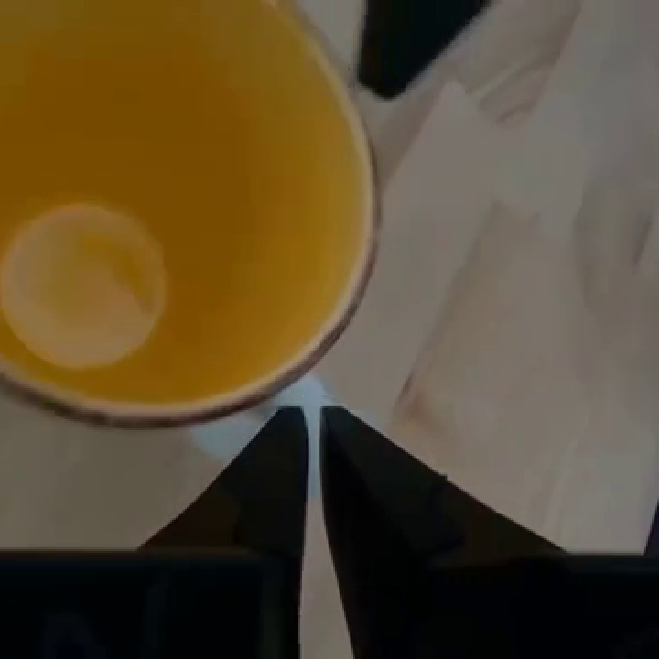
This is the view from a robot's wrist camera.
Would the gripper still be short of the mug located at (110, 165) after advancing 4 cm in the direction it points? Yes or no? yes
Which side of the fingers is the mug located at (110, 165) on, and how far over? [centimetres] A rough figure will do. left by 5 cm
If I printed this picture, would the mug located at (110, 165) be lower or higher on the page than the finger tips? higher
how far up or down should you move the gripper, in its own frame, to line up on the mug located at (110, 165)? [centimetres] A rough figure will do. up by 4 cm
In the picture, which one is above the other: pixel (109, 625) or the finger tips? the finger tips
